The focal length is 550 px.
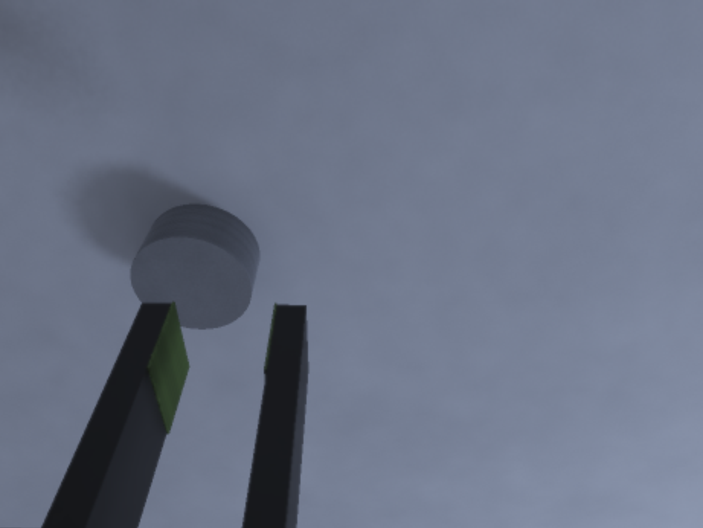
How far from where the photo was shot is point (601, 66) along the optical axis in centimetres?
16.3

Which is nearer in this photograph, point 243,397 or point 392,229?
point 392,229

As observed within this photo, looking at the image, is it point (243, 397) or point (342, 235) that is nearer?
point (342, 235)

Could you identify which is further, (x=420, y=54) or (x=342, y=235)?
(x=342, y=235)

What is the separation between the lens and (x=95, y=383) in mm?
256

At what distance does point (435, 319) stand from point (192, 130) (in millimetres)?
119

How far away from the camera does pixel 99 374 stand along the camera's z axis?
252mm

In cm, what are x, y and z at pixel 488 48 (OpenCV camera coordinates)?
(4.0, -6.3, 16.1)

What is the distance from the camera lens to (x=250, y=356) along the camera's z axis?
0.243 metres

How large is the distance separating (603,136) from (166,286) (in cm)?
15.3

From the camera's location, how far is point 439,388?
254mm

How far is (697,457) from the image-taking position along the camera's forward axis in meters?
0.284

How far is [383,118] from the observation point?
174mm

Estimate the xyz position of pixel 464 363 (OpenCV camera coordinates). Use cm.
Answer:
(5.0, 4.4, 24.4)

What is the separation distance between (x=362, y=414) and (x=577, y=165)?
0.496ft

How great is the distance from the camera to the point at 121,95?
170 millimetres
